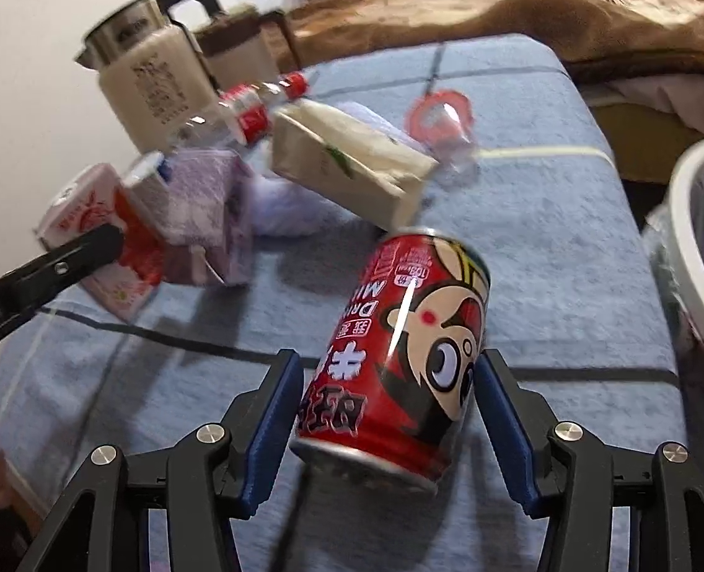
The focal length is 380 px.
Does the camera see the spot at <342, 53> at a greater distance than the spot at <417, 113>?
yes
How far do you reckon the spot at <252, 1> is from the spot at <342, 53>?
164.9 cm
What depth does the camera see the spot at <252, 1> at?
163.7 cm
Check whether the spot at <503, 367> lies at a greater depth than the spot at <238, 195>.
no
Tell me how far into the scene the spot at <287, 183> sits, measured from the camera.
22.0 cm
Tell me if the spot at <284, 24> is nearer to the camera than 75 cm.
yes
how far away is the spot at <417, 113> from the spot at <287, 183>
9.4 cm
